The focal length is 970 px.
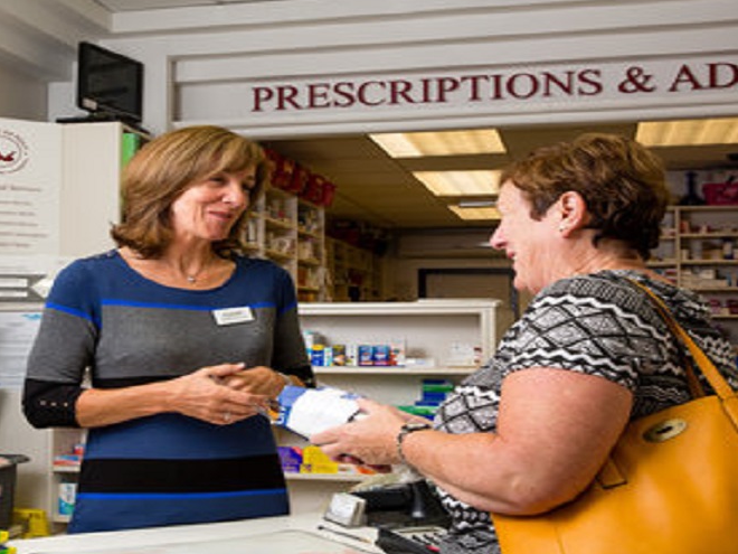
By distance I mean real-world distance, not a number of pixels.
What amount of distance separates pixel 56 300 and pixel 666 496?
1.38 m

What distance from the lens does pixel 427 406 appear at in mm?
4870

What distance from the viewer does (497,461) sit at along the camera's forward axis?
128cm

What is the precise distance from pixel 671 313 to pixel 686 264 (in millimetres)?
9106

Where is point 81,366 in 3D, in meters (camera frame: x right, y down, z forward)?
(-0.64, 0.20, 2.10)

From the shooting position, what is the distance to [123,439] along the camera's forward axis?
6.77ft

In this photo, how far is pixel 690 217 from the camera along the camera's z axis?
1027cm

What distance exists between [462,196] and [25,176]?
317 inches

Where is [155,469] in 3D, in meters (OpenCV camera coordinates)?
(-0.46, 0.41, 2.05)

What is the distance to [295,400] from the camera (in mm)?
1668

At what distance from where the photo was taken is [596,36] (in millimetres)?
5535

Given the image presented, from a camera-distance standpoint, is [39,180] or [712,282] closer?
[39,180]

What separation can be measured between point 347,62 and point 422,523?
13.5ft

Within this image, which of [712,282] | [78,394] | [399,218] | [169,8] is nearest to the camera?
[78,394]

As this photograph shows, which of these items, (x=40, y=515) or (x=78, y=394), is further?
(x=40, y=515)

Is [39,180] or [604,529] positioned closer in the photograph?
[604,529]

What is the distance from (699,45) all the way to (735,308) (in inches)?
202

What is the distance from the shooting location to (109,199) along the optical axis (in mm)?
5257

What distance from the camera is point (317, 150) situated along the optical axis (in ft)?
29.2

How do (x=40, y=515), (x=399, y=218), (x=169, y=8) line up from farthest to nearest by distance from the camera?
(x=399, y=218), (x=169, y=8), (x=40, y=515)

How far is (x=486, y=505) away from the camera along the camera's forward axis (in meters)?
1.32

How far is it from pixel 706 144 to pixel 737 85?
13.1 feet

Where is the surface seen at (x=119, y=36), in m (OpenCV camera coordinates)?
(-1.55, -1.49, 5.91)
